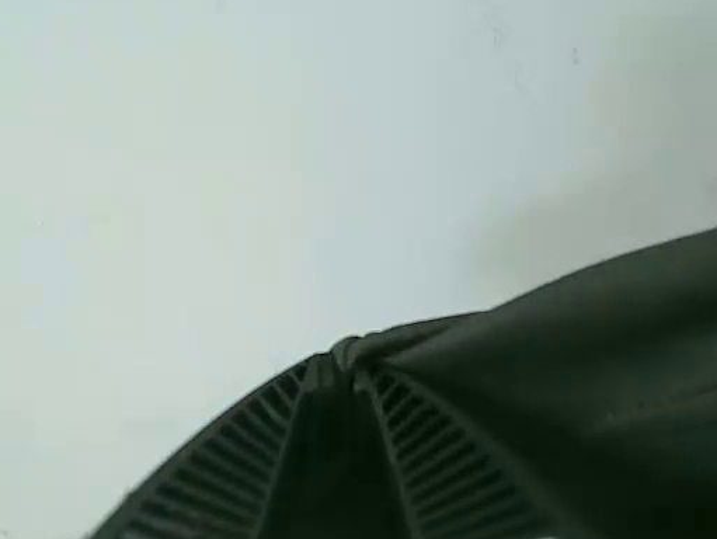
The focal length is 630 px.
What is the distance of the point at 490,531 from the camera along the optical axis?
0.270ft

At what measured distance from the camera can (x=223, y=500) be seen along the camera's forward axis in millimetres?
92

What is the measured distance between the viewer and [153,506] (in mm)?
91

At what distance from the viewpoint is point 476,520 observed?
0.085 meters

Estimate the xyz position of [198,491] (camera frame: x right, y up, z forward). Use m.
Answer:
(-0.023, -0.032, 0.093)

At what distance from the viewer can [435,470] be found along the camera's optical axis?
9.6 cm

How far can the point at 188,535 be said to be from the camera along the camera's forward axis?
0.285ft

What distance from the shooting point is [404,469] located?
97 millimetres

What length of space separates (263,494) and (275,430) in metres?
0.014

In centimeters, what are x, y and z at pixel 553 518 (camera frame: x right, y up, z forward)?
(2.5, -3.2, 8.2)

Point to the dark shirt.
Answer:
(633,389)

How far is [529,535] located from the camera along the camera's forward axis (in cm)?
8.0
